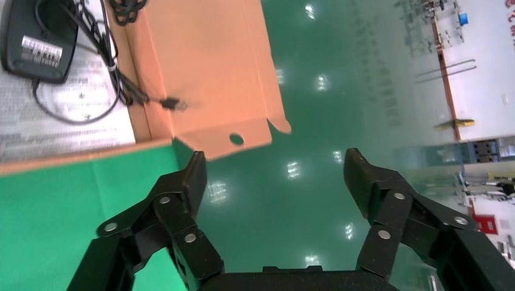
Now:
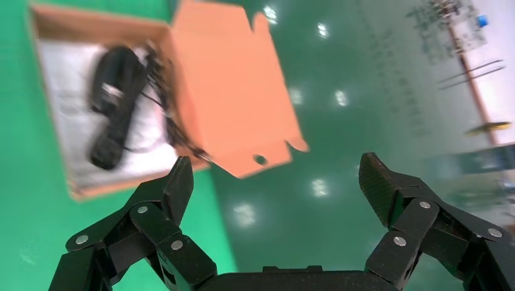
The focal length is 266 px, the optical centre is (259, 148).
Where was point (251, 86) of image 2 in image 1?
[233, 51]
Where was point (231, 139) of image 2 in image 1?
[204, 112]
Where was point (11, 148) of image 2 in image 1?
out of view
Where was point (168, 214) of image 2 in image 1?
on the gripper
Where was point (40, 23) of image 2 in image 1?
out of view
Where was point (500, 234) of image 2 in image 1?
on the gripper
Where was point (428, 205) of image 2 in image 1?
on the gripper
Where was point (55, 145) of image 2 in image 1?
out of view
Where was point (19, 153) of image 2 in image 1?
out of view
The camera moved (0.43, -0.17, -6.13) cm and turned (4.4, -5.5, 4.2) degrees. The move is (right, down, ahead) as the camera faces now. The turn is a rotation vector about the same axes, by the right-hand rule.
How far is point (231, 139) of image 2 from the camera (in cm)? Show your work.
Match in image 1: (204, 112)
Lens distortion: small
Corrected for the turn = (204, 112) rotated by (-4.4, 5.5, -4.2) degrees = (229, 136)
Shift in y = 136 − 139 = -3 px, too small to triangulate
Estimated depth ≈ 41.5 cm
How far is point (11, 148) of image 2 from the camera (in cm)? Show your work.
Match in image 1: out of view, so can't triangulate
Estimated depth ≈ 30.2 cm
